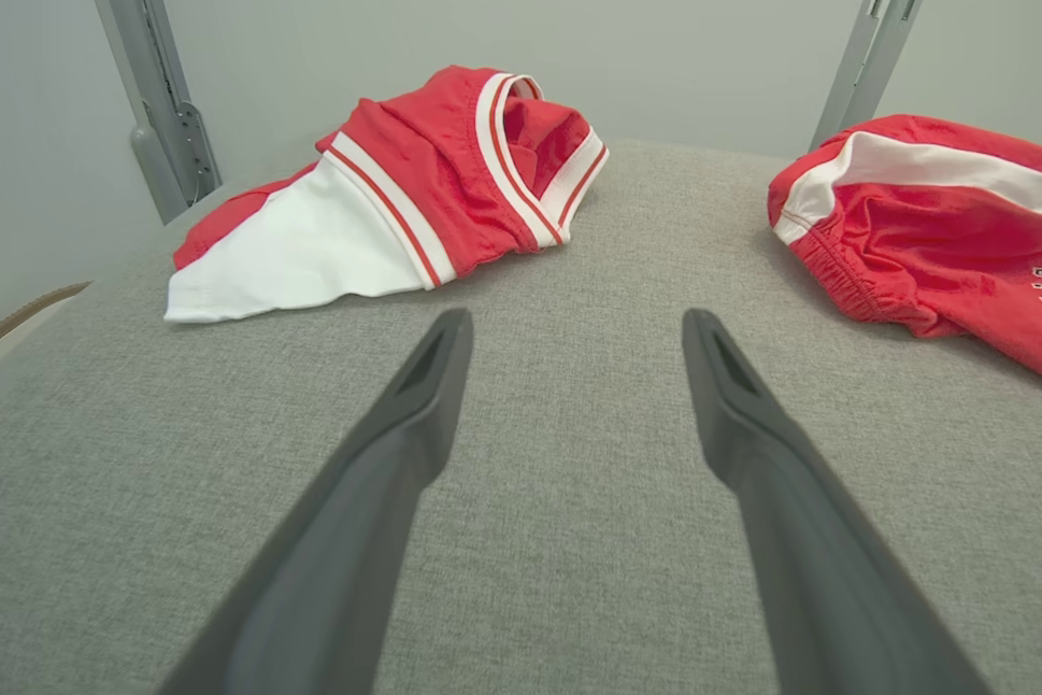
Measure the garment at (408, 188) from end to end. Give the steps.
Actual span ≈ 24.6 cm
Edges: (176, 269), (588, 127)
Span in the image = sqrt((588 - 176)^2 + (269 - 127)^2) = 436 px
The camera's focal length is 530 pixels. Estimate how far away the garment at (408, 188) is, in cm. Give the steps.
Distance = focal length * actual span / span in the image = 530 * 24.6 / 436 = 29.9 cm
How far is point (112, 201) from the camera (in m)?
0.659
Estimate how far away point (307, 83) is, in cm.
78.2
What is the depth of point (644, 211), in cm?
35.9
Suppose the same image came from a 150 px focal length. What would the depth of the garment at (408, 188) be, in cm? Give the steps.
Distance = focal length * actual span / span in the image = 150 * 24.6 / 436 = 8.5 cm
